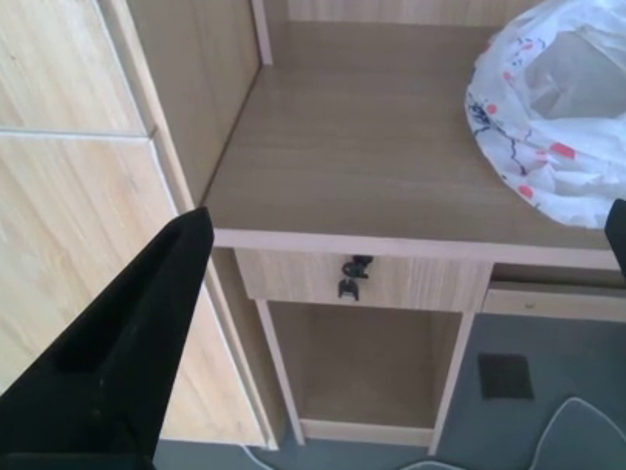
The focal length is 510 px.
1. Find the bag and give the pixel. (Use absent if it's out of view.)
(592,102)
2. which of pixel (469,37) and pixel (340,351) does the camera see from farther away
Pixel (340,351)
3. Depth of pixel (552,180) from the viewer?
~48.4 centimetres
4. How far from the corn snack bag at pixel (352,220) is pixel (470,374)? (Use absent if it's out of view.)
absent
